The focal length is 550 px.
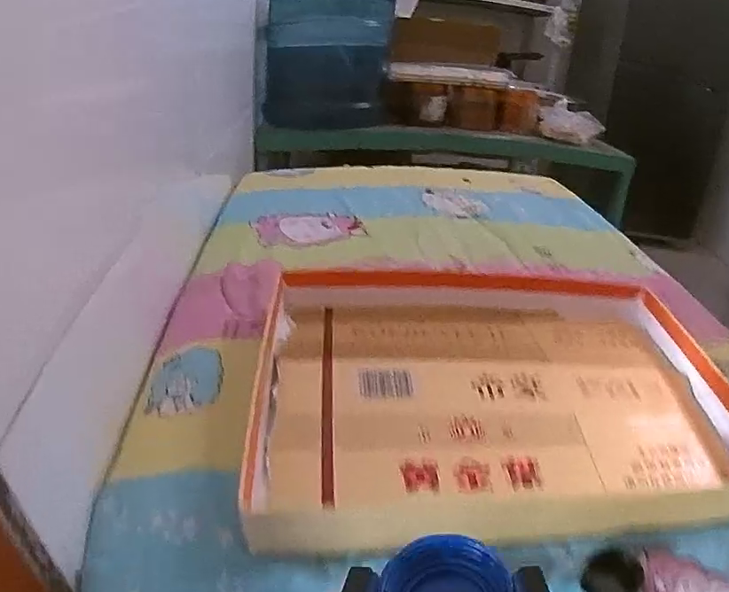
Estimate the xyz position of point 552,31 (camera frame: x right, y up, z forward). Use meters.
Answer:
(0.676, 1.106, 1.916)

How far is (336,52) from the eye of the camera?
1.041 meters

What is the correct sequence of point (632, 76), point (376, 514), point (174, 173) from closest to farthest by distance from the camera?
1. point (376, 514)
2. point (174, 173)
3. point (632, 76)

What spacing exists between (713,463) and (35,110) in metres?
0.420

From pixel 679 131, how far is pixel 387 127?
152.9 cm

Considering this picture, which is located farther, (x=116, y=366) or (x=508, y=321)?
(x=508, y=321)

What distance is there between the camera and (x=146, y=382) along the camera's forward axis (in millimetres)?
346

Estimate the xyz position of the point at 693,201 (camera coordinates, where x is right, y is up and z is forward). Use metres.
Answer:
(1.425, 0.509, 2.111)

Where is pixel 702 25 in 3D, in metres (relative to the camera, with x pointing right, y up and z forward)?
(1.241, 1.200, 1.693)

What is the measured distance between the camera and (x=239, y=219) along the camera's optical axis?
24.36 inches

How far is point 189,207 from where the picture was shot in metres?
0.525

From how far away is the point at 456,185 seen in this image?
2.498 ft

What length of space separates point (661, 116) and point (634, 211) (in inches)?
17.44

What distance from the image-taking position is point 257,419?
268mm

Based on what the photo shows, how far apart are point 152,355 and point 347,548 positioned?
0.235 m

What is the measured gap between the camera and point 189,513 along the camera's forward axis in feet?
0.795

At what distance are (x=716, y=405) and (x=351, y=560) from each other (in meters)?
0.264

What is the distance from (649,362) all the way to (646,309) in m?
0.064

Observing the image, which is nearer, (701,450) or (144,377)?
(701,450)

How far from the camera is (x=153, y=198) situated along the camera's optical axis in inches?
16.03

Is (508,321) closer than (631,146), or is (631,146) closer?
(508,321)

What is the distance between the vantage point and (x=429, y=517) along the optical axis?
0.213 m

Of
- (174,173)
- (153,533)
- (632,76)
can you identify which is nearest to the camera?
(153,533)
